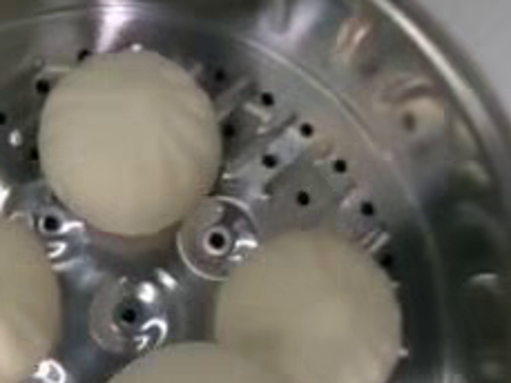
Tell me if the others is wider than 3.1 centimetres.
Yes.
Range to the others? No need to be exact.
Around 28 centimetres.
